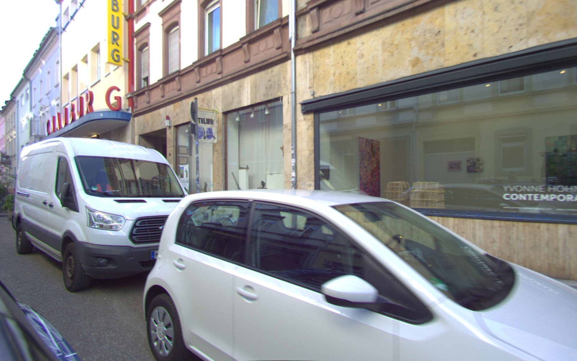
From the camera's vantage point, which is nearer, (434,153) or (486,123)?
(486,123)

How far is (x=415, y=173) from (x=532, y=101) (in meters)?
3.66

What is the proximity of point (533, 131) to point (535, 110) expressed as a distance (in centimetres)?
57

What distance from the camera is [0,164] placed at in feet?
157

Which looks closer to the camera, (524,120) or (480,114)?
(524,120)

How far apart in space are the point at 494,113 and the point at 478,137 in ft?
2.55

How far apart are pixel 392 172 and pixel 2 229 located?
14223 mm

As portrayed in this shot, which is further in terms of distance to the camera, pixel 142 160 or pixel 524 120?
pixel 524 120

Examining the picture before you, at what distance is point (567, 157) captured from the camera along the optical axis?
7726mm

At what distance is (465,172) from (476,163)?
0.38m

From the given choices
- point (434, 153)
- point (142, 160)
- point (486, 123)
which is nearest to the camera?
point (142, 160)

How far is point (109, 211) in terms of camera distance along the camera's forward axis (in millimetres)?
4116

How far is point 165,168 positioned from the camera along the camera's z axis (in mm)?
6025

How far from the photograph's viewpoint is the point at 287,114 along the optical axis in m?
7.25

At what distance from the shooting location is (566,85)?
307 inches

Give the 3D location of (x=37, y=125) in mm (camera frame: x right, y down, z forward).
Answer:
(-22995, -4913, 27938)

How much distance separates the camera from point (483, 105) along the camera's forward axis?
8.99 metres

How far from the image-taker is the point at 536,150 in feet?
26.9

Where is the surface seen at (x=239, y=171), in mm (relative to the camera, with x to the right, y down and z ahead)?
(-1412, -244, 9555)

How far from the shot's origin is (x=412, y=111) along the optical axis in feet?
34.2

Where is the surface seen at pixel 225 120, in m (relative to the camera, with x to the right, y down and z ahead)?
(-1.77, -1.74, 9.07)

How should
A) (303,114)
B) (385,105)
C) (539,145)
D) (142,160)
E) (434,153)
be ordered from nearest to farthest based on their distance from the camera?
(142,160) → (385,105) → (303,114) → (539,145) → (434,153)

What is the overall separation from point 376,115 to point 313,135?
3.77 meters
